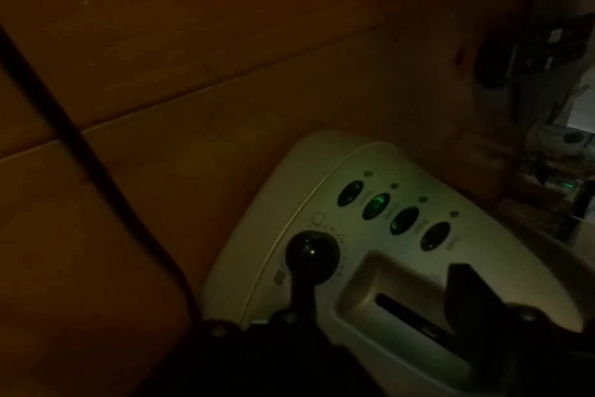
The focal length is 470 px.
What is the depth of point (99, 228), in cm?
20.2
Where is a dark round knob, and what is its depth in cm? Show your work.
Pixel: (312, 251)
Edges: (288, 244), (336, 268)
Size in the image = √((336 − 288)² + (268 − 244)²) = 54 px
Actual size ≈ 2.5 cm
Distance = focal length × actual size / size in the image = 470 × 2.5 / 54 = 21.8 cm
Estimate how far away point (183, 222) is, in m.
0.234
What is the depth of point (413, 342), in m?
0.183
